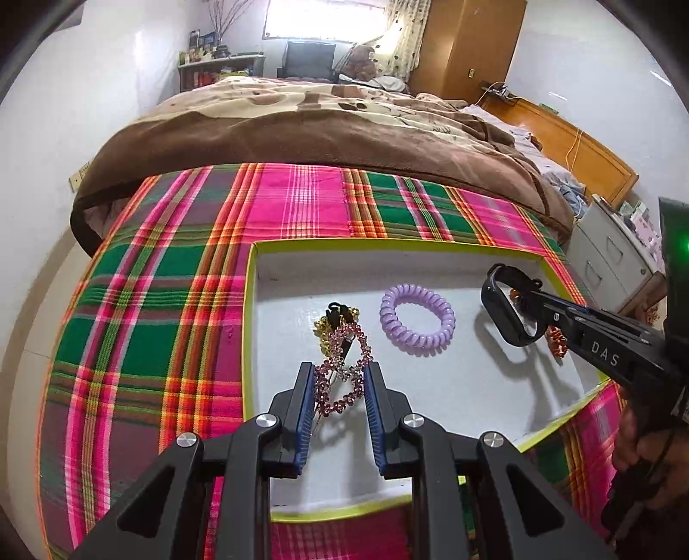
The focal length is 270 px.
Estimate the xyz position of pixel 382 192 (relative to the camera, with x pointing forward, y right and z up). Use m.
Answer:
(0.283, 0.046, 0.124)

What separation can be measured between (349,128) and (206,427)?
726 mm

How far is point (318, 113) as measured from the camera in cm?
60.8

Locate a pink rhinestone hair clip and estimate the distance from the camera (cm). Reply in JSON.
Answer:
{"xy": [342, 370], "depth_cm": 13.3}

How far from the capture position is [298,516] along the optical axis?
0.242 ft

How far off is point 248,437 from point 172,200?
257mm

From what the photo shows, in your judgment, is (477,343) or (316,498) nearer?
(316,498)

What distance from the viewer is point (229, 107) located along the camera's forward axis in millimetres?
551

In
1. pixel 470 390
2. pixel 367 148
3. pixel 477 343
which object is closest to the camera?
pixel 470 390

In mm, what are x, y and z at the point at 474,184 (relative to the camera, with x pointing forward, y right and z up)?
(625, 372, 328)

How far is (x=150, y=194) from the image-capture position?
226 millimetres

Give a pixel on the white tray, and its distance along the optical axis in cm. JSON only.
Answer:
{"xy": [249, 327], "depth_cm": 12.6}

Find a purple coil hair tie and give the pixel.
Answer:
[416, 318]

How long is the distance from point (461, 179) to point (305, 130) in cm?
42.7

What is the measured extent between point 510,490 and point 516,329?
0.139 m

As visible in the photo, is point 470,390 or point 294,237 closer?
point 470,390

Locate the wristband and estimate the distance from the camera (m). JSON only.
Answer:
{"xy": [504, 314], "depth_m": 0.161}

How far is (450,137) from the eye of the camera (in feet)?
2.623

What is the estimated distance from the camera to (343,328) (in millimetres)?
147

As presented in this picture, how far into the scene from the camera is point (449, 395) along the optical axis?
0.146 m

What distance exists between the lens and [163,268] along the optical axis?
0.560ft
